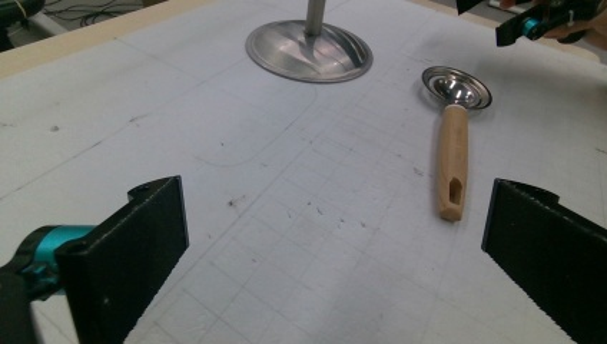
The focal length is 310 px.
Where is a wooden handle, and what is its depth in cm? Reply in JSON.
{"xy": [454, 126], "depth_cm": 27.0}
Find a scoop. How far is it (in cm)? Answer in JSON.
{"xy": [451, 83], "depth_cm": 33.6}
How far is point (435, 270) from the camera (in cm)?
19.2
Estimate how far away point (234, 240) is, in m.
0.19
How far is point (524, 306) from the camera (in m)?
0.18
